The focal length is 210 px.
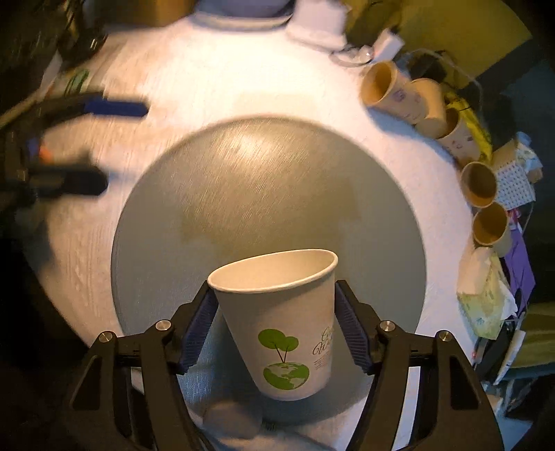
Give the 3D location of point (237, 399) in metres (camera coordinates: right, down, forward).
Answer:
(-0.034, 0.149, 0.138)

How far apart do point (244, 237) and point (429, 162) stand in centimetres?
27.5

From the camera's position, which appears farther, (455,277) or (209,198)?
(455,277)

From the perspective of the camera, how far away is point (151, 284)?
14.9 cm

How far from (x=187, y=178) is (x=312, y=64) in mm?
239

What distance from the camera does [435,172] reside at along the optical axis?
0.782 feet

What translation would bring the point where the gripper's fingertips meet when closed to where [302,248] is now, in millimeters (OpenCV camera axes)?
(22, -19, 48)

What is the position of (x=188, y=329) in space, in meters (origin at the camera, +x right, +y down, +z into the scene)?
(-0.034, 0.040, 0.072)

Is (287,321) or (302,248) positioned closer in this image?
(287,321)

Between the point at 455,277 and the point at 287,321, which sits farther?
the point at 455,277

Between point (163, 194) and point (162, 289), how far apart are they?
81 millimetres

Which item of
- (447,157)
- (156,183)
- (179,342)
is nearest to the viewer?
(179,342)

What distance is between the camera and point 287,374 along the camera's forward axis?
0.302 feet

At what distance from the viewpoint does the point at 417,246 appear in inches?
7.90

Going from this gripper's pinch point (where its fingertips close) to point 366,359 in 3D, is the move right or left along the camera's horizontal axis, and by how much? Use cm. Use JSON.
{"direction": "right", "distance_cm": 3.2}

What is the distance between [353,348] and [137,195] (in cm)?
19.5

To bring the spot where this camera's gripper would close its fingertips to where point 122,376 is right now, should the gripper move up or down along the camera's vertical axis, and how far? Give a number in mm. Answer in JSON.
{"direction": "down", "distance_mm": 22}

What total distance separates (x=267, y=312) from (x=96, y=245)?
0.571 ft

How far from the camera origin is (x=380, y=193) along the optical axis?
20.4cm

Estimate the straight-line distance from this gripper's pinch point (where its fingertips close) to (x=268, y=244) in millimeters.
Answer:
49

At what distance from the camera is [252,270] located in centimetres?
13.3

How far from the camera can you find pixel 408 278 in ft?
0.62

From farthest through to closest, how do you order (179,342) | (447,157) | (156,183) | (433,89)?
1. (447,157)
2. (433,89)
3. (156,183)
4. (179,342)

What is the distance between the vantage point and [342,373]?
0.16 meters

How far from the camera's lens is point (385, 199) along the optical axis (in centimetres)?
20.4

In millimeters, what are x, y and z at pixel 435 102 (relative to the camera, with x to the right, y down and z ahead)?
(232, -182, 204)

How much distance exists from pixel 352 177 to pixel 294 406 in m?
0.23
